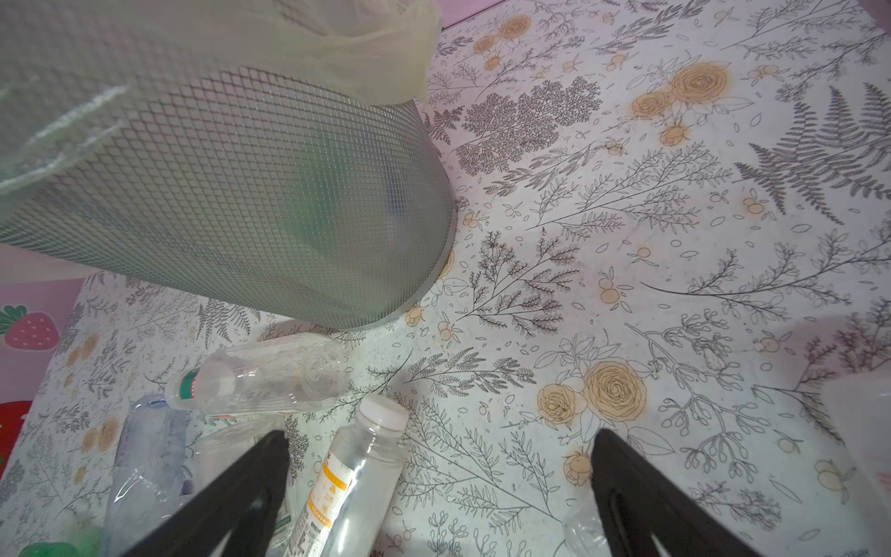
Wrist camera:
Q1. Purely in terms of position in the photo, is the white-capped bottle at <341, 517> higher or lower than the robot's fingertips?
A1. lower

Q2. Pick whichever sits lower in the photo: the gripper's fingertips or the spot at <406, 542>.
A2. the spot at <406, 542>

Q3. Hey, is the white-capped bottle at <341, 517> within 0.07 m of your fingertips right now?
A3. no

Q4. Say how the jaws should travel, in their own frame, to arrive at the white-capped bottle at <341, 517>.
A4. 0.069 m left; 0.149 m down; 0.060 m forward

